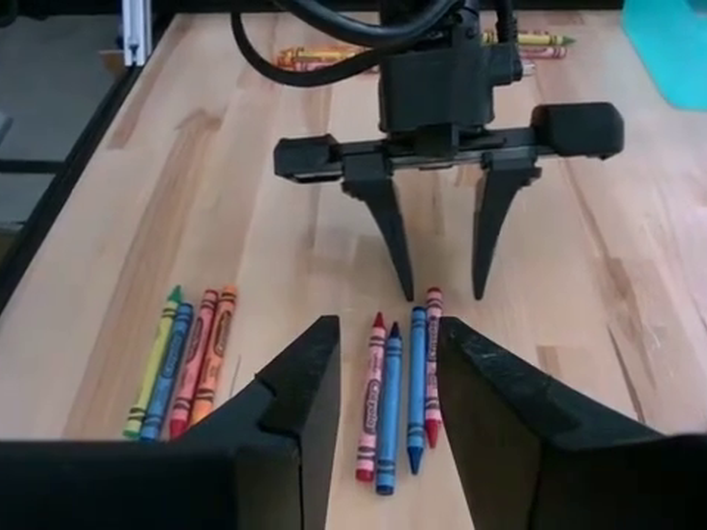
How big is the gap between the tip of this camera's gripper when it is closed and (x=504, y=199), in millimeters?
171

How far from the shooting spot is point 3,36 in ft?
7.377

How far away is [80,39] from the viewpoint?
2.213 metres

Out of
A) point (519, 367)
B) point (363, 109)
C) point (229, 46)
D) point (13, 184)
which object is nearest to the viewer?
point (519, 367)

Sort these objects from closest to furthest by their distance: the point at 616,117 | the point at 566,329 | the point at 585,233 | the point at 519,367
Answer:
the point at 519,367, the point at 616,117, the point at 566,329, the point at 585,233

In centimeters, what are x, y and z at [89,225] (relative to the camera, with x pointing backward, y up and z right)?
(-33.2, 2.7, -18.6)

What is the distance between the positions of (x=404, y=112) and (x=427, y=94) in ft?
0.045

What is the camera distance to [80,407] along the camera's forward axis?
0.250 m

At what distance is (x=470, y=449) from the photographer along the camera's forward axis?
84 mm

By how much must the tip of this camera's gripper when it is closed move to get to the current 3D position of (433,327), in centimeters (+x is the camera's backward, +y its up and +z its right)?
(-16.0, -1.7, 3.5)

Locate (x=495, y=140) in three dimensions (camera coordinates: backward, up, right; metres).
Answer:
(-0.250, 0.065, 0.075)

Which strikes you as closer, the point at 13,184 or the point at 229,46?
the point at 229,46

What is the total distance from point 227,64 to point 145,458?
48.9 cm

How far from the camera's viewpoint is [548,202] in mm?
336

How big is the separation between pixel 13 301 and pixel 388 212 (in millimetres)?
238

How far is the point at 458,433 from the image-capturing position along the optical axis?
89 millimetres

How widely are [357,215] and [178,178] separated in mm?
141

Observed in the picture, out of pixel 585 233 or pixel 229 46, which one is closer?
pixel 585 233

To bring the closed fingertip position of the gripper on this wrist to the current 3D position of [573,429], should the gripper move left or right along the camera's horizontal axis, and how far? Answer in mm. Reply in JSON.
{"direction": "right", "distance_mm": 18}

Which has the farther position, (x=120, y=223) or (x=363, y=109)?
(x=363, y=109)

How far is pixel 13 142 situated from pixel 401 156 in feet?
6.552

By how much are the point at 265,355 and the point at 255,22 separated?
40.1 centimetres

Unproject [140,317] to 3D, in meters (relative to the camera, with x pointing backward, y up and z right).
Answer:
(-0.284, -0.031, -0.127)

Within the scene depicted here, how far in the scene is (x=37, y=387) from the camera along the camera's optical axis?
257mm

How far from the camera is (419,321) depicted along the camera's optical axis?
0.890ft

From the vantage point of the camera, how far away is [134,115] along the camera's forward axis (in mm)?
412

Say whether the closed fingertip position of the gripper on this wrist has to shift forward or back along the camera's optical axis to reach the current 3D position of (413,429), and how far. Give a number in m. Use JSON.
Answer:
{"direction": "forward", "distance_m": 0.124}
